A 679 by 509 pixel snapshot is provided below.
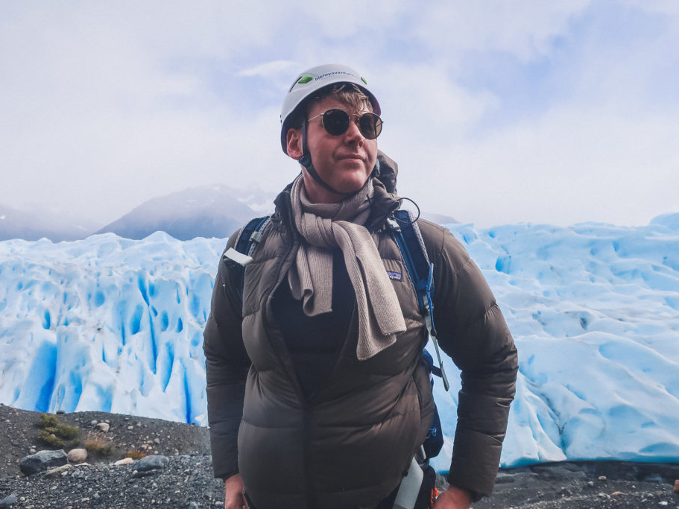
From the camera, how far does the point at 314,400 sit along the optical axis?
3.71ft

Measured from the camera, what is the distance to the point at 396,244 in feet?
4.11

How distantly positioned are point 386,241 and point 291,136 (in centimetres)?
51

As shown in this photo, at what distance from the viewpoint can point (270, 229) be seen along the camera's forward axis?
56.1 inches

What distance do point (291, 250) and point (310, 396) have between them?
41 centimetres

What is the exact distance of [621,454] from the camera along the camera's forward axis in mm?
5875

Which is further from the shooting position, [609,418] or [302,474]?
[609,418]

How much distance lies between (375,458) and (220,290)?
2.35ft

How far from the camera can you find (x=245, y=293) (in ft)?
4.31

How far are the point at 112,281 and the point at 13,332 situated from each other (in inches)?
104

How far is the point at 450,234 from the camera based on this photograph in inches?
52.0

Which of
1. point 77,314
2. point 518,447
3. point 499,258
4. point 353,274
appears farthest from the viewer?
point 499,258

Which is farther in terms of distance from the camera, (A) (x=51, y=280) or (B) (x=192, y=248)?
(B) (x=192, y=248)

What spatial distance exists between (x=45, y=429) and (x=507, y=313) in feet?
30.6

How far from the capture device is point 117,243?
1884 centimetres

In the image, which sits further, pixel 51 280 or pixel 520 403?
pixel 51 280

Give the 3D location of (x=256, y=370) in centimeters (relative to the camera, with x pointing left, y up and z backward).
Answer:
(25, -35, -133)

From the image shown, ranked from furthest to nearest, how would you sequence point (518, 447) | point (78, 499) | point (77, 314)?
point (77, 314) > point (518, 447) > point (78, 499)

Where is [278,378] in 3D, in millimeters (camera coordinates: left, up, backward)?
(163, -332, -1175)

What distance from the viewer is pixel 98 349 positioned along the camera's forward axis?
11098mm

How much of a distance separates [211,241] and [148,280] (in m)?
5.97

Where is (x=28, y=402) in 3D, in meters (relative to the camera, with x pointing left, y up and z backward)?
(7.28, -3.48, -10.47)

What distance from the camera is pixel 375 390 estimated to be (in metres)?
1.14
